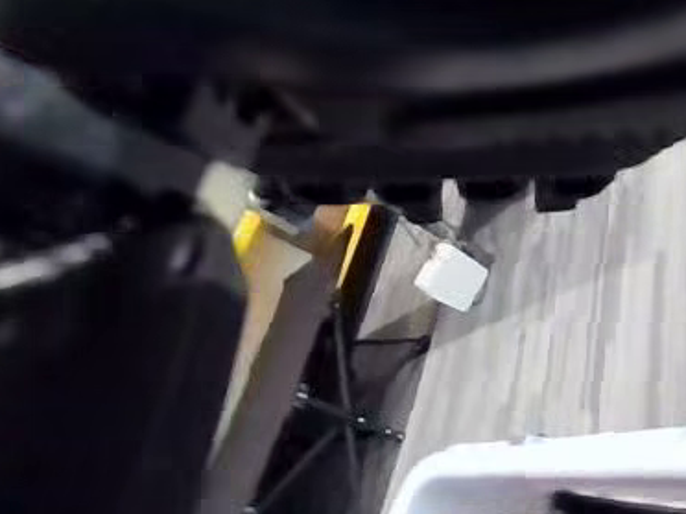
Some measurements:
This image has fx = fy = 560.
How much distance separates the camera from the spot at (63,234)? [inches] Roughly 2 inches from the viewpoint.
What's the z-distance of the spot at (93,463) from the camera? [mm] 61 millimeters, roughly.
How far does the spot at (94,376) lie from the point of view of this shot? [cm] I'd estimate 6 centimeters.
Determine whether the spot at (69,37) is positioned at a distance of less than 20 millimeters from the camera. no
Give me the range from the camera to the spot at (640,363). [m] About 0.92 meters.
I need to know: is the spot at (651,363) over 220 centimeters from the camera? no
